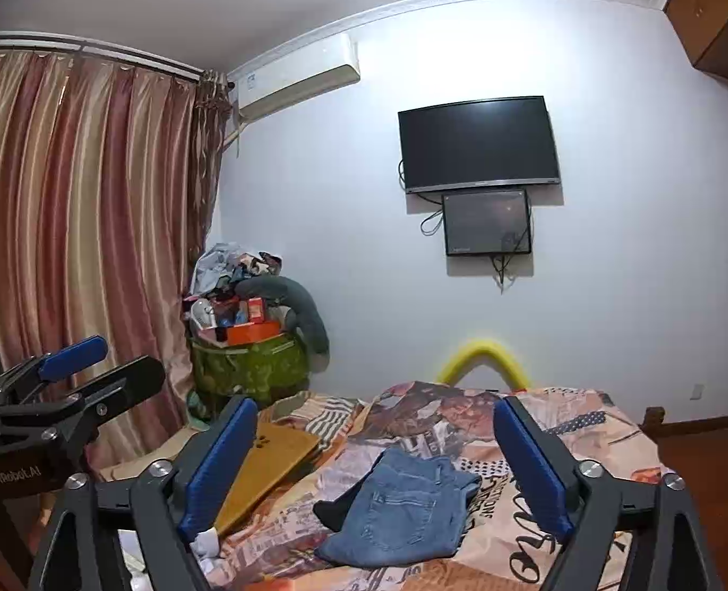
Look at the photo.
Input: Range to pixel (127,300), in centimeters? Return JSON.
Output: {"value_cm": 143.3}
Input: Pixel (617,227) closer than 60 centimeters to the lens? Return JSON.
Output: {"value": false}
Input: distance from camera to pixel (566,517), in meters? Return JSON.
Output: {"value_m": 0.072}
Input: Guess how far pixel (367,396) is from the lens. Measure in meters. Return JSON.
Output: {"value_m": 1.847}
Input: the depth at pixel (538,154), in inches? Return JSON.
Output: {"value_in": 48.8}
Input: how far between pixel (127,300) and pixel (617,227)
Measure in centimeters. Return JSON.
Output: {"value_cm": 245.8}
